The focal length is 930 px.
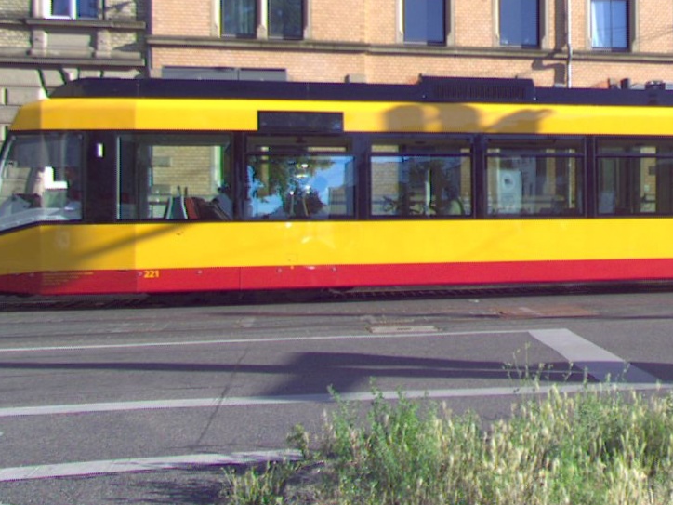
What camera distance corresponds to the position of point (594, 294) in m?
14.7

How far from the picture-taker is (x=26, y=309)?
14.6 meters

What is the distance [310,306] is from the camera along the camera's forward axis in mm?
13865

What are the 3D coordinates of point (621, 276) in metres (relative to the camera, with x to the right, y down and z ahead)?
(4.47, 0.39, 14.14)

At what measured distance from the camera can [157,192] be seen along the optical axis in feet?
46.1

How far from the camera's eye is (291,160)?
54.4ft

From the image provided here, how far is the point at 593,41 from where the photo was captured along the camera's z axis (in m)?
22.3

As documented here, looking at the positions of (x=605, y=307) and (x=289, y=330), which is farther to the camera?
(x=605, y=307)

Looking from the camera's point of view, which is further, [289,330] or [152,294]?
[152,294]

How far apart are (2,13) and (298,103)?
1049cm

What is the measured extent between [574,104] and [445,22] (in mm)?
8392

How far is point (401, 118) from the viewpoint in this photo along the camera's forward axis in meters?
14.0

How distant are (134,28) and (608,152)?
1108 cm

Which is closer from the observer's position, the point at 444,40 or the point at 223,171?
the point at 223,171

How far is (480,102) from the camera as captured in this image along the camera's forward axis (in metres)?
14.5

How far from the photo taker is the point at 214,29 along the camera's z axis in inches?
851

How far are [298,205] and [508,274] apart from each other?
10.8 feet

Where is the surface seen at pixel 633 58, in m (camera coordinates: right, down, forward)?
(7.31, -4.67, 21.90)

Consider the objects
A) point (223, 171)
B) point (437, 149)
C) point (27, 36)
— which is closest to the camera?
point (223, 171)

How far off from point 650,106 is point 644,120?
25 centimetres

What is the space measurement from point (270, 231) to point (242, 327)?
2.59 meters

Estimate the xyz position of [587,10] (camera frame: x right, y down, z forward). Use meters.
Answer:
(6.15, -5.81, 22.02)

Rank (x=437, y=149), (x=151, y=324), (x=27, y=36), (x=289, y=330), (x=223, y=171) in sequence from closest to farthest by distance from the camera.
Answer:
1. (x=289, y=330)
2. (x=151, y=324)
3. (x=223, y=171)
4. (x=437, y=149)
5. (x=27, y=36)
